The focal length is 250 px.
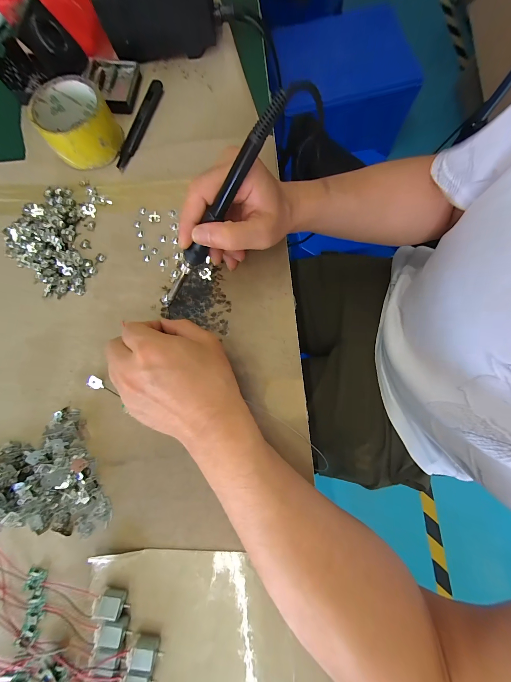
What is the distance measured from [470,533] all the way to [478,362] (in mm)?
1048

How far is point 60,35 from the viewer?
31.0cm

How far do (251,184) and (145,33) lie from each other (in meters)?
0.331

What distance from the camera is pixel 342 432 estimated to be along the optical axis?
0.408 metres

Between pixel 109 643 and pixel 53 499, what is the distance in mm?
130

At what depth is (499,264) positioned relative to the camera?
203 millimetres

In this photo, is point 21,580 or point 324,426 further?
point 324,426

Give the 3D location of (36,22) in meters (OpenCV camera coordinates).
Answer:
(-0.250, -0.364, 0.291)

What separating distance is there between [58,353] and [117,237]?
0.152 meters

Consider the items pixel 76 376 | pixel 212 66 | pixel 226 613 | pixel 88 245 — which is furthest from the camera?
pixel 212 66

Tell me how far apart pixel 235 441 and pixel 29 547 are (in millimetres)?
246

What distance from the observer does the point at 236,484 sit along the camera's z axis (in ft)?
0.615

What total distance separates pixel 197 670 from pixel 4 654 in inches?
6.82

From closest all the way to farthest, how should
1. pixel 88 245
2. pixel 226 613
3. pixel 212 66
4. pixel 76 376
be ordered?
1. pixel 226 613
2. pixel 76 376
3. pixel 88 245
4. pixel 212 66

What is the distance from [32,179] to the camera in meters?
0.336

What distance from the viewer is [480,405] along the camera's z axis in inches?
9.07

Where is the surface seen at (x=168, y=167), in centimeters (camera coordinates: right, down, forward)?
(-11.2, -22.1, 32.6)

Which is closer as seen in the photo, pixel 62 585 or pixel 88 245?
pixel 62 585

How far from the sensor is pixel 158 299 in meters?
0.295

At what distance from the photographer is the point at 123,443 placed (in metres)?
0.266

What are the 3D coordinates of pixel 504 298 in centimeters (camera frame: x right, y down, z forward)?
(19.4, -3.3, 19.8)

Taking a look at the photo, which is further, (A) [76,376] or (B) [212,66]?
(B) [212,66]

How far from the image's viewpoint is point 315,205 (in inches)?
10.50
